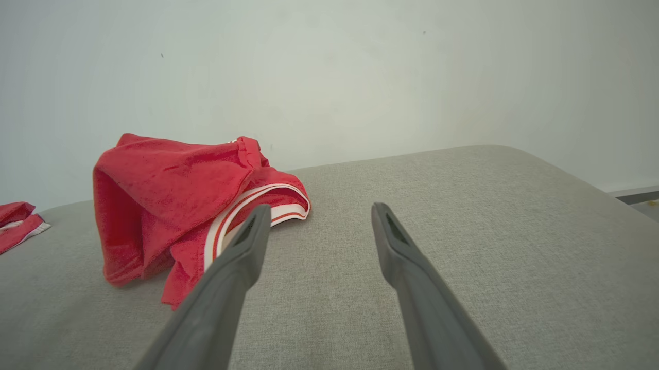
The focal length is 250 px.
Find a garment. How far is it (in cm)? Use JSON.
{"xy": [179, 190], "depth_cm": 22.9}
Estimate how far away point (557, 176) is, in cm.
34.1
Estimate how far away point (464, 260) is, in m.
0.228
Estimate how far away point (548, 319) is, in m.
0.176
